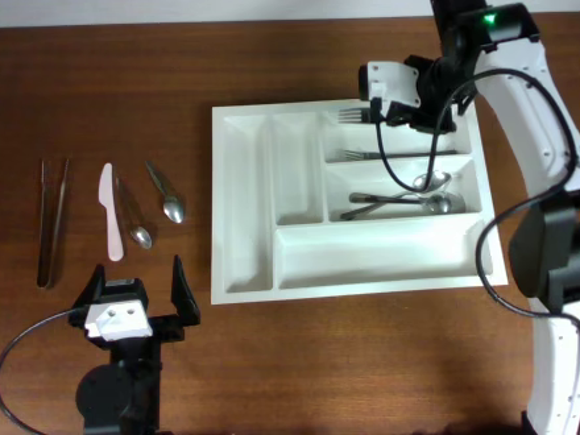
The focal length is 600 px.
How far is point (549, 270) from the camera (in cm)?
55.5
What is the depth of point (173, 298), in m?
0.71
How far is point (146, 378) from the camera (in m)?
0.68
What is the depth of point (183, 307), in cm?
72.6
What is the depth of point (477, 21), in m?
0.63
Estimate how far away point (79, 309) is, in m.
0.71
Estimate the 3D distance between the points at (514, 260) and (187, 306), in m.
0.38
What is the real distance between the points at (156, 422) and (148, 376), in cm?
5.1
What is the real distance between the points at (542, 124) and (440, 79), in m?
0.20
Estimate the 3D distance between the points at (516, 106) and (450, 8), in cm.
19.4
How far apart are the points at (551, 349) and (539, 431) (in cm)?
12.1
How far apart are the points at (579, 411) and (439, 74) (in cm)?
42.1
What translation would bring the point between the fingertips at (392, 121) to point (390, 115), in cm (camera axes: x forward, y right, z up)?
-2.5, -0.5, 0.6
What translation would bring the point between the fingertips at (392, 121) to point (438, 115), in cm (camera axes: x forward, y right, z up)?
-8.9, 5.2, -0.2
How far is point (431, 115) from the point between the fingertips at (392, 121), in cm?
10.3
